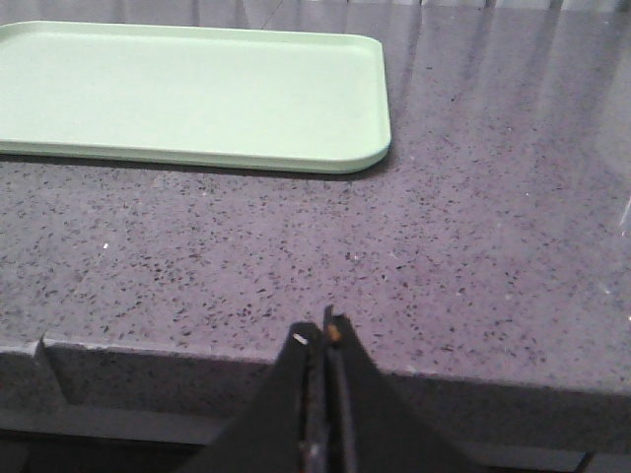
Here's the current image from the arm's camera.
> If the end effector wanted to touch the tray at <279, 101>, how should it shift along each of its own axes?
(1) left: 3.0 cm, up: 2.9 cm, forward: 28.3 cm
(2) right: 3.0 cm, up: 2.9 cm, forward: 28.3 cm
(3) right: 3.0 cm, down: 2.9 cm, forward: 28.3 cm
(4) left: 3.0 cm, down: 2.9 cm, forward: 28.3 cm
1
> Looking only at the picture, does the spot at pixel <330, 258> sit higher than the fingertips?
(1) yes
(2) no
1
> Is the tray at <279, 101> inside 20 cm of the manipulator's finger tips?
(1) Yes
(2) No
2
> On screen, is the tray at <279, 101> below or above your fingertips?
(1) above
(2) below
1
